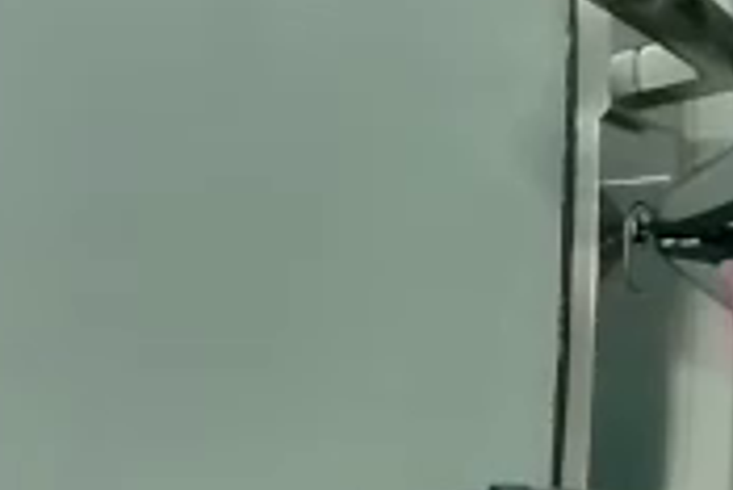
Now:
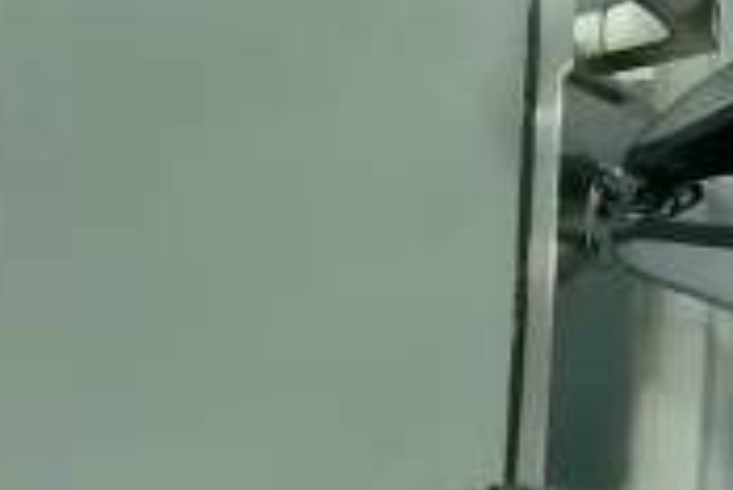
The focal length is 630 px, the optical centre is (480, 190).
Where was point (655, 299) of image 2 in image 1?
[689, 324]
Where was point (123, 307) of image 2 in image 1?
[216, 344]
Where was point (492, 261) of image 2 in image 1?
[534, 285]
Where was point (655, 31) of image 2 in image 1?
[684, 72]
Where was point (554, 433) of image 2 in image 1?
[597, 443]
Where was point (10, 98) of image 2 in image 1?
[111, 164]
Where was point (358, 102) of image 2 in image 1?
[414, 150]
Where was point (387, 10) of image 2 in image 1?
[437, 62]
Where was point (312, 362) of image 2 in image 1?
[378, 386]
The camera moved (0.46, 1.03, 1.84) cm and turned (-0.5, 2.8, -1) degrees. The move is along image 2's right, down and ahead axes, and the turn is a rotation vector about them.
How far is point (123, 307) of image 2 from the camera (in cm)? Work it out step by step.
Same point in image 1: (216, 344)
Lens distortion: too large to triangulate
Estimated depth ≈ 12.8 cm
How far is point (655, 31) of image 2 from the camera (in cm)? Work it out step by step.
Same point in image 1: (684, 72)
Lens distortion: small
Without the rotation = (684, 72) rotated by (0.5, -2.8, 1) degrees = (653, 71)
Disparity in y = 71 − 31 = 40 px
Pixels from centre = 71 − 190 = -119 px
Depth = (focal length × move down − pixels from centre × move ahead) ÷ disparity = (630 × 1.03 − (-119) × 1.84) ÷ 40 = (648.9 − (-218.96)) ÷ 40 = 867.86 ÷ 40 = 21.7 cm
